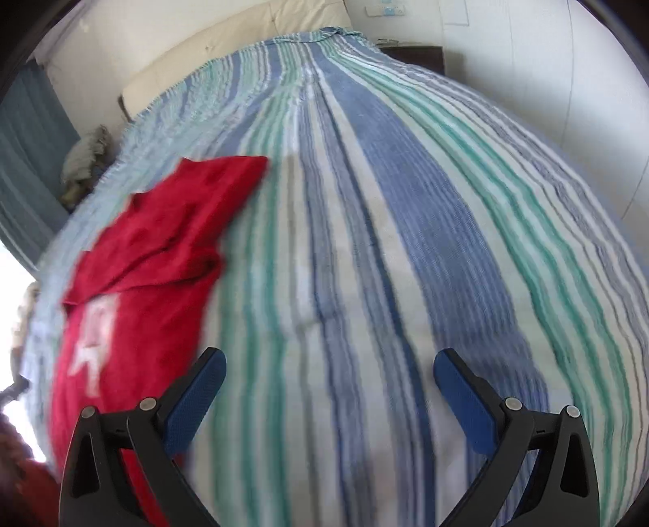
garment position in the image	(154, 251)
